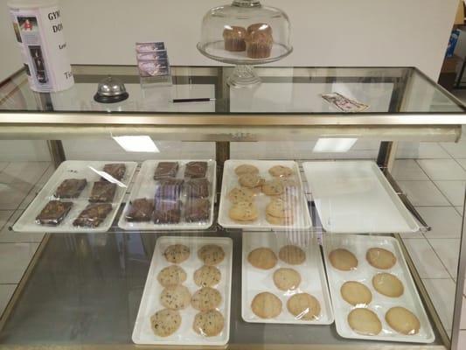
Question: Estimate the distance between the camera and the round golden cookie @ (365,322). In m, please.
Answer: About 1.56 m.

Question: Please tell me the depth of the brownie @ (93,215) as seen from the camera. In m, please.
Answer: About 1.57 m.

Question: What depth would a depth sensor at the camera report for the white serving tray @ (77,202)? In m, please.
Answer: About 1.61 m.

